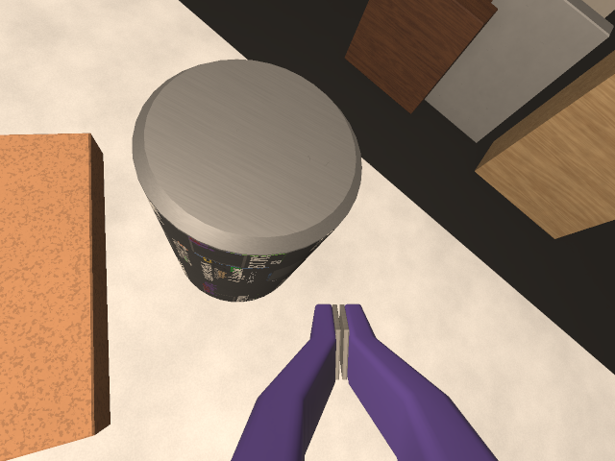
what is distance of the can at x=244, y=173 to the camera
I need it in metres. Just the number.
0.092
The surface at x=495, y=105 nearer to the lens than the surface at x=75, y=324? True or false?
false
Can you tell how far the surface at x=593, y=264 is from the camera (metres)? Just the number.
1.452
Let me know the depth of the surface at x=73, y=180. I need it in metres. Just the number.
0.163
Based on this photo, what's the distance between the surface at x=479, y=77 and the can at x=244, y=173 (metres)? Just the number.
1.587
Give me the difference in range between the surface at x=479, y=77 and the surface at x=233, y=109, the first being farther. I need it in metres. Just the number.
1.228
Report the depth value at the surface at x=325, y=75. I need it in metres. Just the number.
1.431
